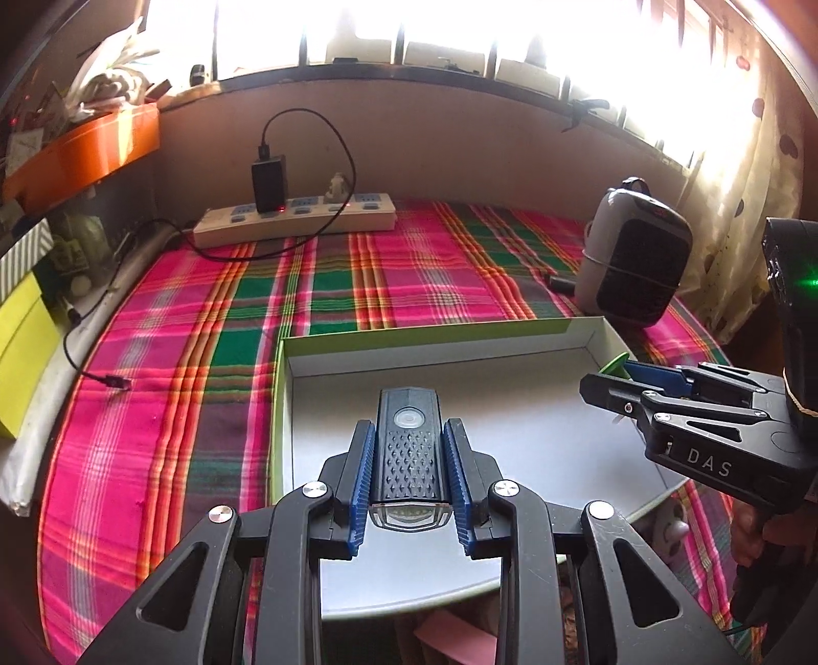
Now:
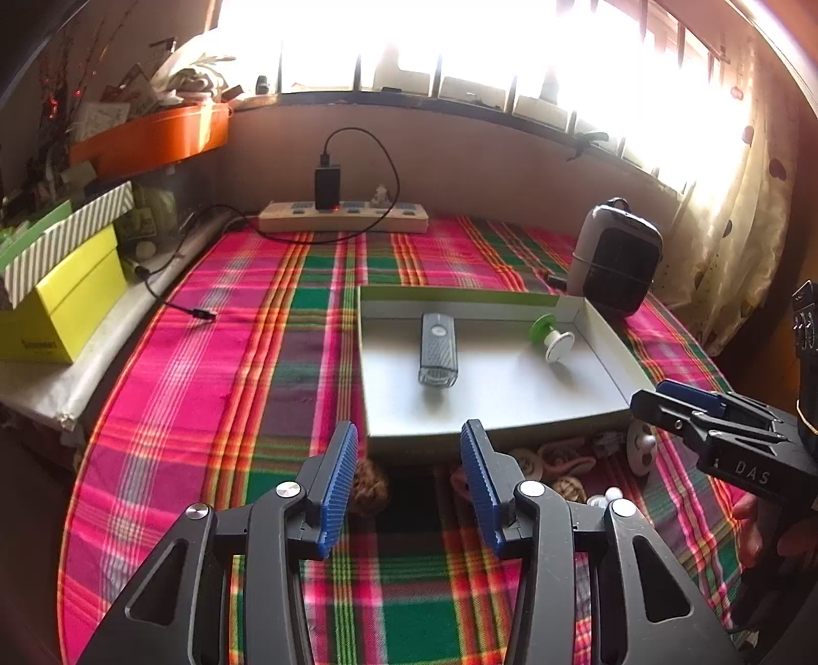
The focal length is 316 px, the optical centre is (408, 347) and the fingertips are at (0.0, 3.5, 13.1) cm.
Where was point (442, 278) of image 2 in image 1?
[412, 296]
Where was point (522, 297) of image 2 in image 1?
[522, 327]
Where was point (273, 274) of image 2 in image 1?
[199, 312]
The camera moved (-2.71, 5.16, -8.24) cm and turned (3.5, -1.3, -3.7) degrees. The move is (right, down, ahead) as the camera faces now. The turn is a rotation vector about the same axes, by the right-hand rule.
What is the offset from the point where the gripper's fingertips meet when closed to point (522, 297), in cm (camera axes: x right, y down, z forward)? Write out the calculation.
Same point in image 1: (522, 327)
Lens distortion: small
With the camera's turn undone = (522, 327) rotated by (-3.5, 1.3, 3.7) degrees = (530, 354)
Disparity in y = 354 - 297 = 57 px
Pixels from centre = 354 - 347 = 7 px
Depth = (focal length · move down - pixels from centre · move ahead) / disparity = (316 · 5.16 - 7 · (-8.24)) / 57 = (1630.56 - (-57.68)) / 57 = 1688.24 / 57 = 29.6 cm
Right of the camera ≈ 11.4 cm
Down from the camera ≈ -4.9 cm
From the fingertips = (right, down, depth) - fingertips = (11.4, -4.9, 29.6) - (0.0, 3.5, 13.1) = (11.4, -8.4, 16.5) cm
Between the fingers? no
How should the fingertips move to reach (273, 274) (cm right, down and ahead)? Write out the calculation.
Same point in image 1: (199, 312)
Lens distortion: too large to triangulate
Depth ≈ 31.8 cm
Right of the camera ≈ -14.8 cm
Down from the camera ≈ -8.0 cm
From the fingertips = (right, down, depth) - fingertips = (-14.8, -8.0, 31.8) - (0.0, 3.5, 13.1) = (-14.8, -11.5, 18.7) cm
Between the fingers? no
